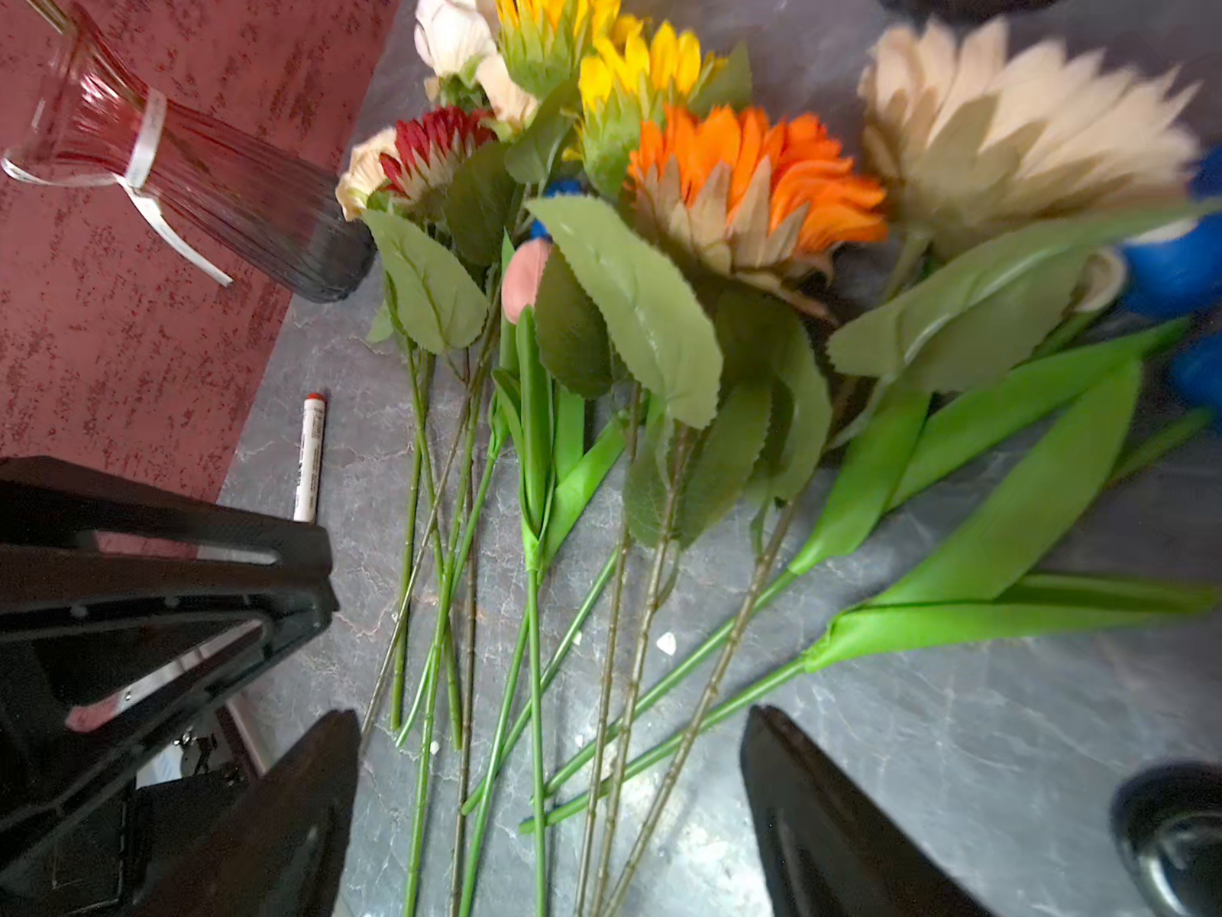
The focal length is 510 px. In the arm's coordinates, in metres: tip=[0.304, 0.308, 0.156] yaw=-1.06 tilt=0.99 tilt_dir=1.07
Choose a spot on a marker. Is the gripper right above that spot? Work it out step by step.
Marker: pixel (315, 406)
Spot straight below the gripper: (766, 690)
Offset right in the image ≈ -0.345 m
Offset up in the image ≈ 0.190 m
Image right, in the arm's axes = (cos(yaw), sin(yaw)) = (cos(-1.06), sin(-1.06)) = (0.489, -0.872)
Image up, in the arm's axes = (-sin(yaw), cos(yaw)) = (0.872, 0.489)
Move = offset right × image right + offset up × image up = -0.345 × (0.489, -0.872) + 0.190 × (0.872, 0.489) = (-0.003, 0.394) m
Target = tip + move = (0.304, 0.308) + (-0.003, 0.394) = (0.301, 0.702) m
Length of the move = √((-0.003)² + 0.394²) = 0.394 m
Lined up (within 0.02 m)? 0.394 ≥ 0.02, so no
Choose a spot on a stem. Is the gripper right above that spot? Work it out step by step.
Stem: pixel (789, 513)
Spot straight below the gripper: (766, 690)
Offset right in the image ≈ 0.020 m
Offset up in the image ≈ 0.058 m
Image right, in the arm's axes = (cos(yaw), sin(yaw)) = (cos(-1.06), sin(-1.06)) = (0.489, -0.872)
Image up, in the arm's axes = (-sin(yaw), cos(yaw)) = (0.872, 0.489)
Move = offset right × image right + offset up × image up = 0.020 × (0.489, -0.872) + 0.058 × (0.872, 0.489) = (0.060, 0.011) m
Target = tip + move = (0.304, 0.308) + (0.060, 0.011) = (0.364, 0.319) m
Length of the move = √(0.060² + 0.011²) = 0.061 m
Lined up (within 0.02 m)? 0.061 ≥ 0.02, so no
